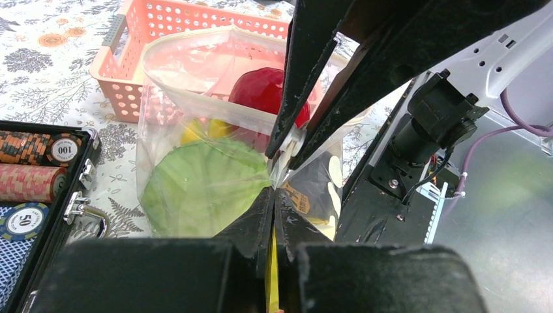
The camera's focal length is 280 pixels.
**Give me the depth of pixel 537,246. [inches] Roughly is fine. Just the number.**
17

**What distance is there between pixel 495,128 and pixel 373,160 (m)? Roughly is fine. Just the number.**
0.34

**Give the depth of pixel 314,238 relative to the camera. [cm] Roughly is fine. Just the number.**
8

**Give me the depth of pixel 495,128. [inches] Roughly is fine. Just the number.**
23

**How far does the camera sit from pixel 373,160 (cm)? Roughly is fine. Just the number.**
46

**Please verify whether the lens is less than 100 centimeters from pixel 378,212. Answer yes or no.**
yes

